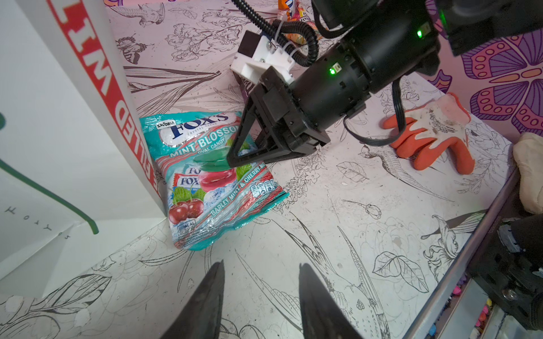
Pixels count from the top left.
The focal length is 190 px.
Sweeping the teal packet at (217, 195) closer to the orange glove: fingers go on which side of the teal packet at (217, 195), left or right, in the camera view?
left
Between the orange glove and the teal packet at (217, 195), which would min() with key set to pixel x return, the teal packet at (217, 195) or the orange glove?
the teal packet
